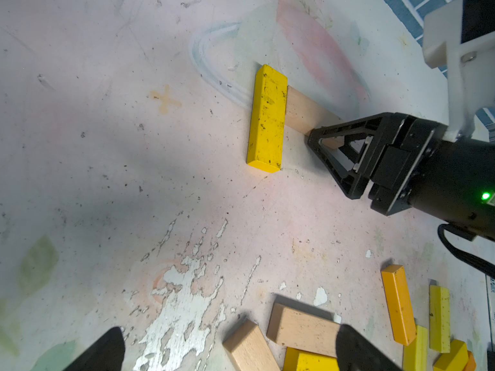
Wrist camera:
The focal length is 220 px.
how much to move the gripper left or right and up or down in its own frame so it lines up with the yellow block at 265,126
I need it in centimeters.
Right by 3.3 cm and up by 6.0 cm
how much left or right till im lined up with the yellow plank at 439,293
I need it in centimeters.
Right by 32.5 cm
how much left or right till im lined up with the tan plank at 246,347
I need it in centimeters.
Right by 1.3 cm
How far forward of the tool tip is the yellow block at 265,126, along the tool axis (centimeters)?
14.5 cm
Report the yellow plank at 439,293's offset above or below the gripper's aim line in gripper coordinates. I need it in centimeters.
Down by 17.5 cm
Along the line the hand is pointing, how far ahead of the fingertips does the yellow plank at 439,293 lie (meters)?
0.179 m
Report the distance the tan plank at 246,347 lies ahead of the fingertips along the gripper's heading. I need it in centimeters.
4.3 cm
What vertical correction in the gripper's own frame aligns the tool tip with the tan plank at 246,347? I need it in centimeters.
Down by 8.1 cm
